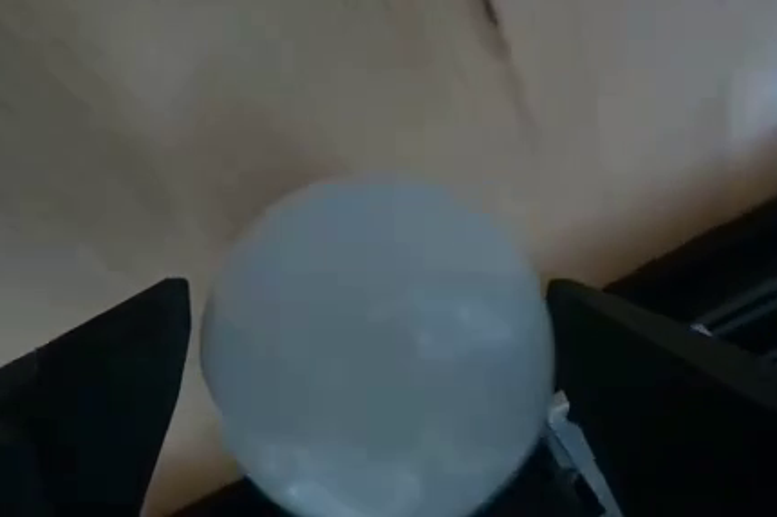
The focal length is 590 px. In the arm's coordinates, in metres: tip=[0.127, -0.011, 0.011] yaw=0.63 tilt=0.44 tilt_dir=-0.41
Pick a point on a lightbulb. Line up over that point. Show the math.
Lightbulb: pixel (362, 346)
Spot straight below the gripper: (342, 221)
Error right in the image ≈ -0.008 m (as if seen from straight overhead; perspective puts the point's pixel right of the landing spot)
Error up in the image ≈ 0.013 m (as if seen from straight overhead; perspective puts the point's pixel below the landing spot)
Image right, in the arm's axes = (cos(yaw), sin(yaw)) = (cos(0.63), sin(0.63)) = (0.808, 0.589)
Image up, in the arm's axes = (-sin(yaw), cos(yaw)) = (-0.589, 0.808)
Move = error right × image right + error up × image up = -0.008 × (0.808, 0.589) + 0.013 × (-0.589, 0.808) = (-0.014, 0.006) m
Target = tip + move = (0.127, -0.011) + (-0.014, 0.006) = (0.113, -0.005) m
Length of the move = √((-0.014)² + 0.006²) = 0.015 m
Lined up to begin with (within 0.02 m)? 0.015 < 0.02, so yes
